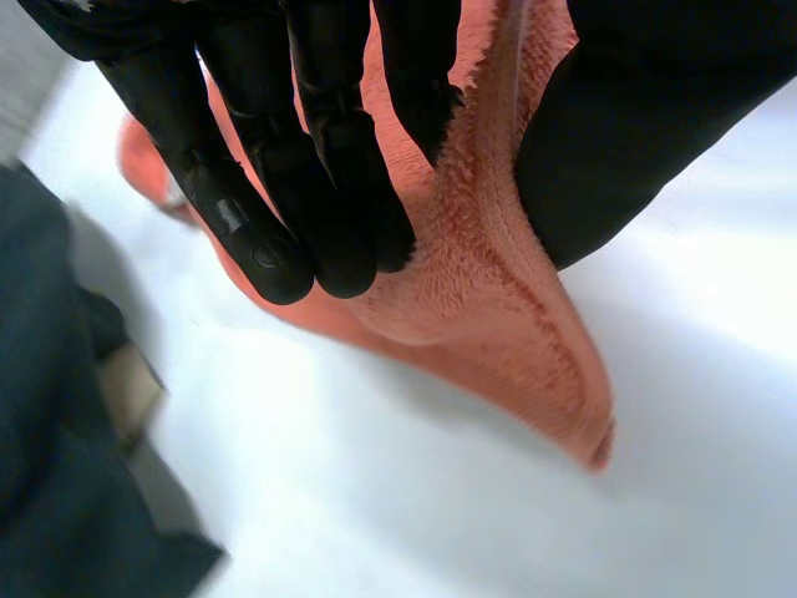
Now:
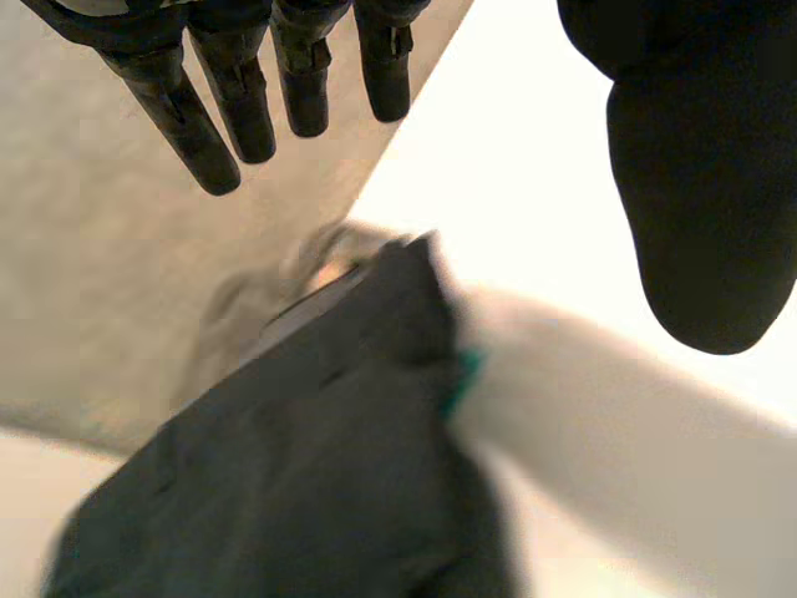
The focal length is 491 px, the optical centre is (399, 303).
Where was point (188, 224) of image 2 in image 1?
out of view
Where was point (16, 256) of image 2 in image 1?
out of view
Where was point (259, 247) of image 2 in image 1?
out of view
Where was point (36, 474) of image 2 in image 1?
out of view
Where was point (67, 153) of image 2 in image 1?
out of view
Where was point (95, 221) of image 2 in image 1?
out of view
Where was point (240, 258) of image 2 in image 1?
out of view
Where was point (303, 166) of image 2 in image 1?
out of view
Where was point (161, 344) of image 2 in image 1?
out of view
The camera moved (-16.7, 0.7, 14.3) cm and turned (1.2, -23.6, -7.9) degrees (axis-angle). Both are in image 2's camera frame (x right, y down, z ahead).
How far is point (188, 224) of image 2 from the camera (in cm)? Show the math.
In image 1: out of view, so can't triangulate
Depth by eye ≈ 55.5 cm
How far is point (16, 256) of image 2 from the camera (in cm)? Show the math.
In image 1: out of view, so can't triangulate
Depth by eye ≈ 49.1 cm
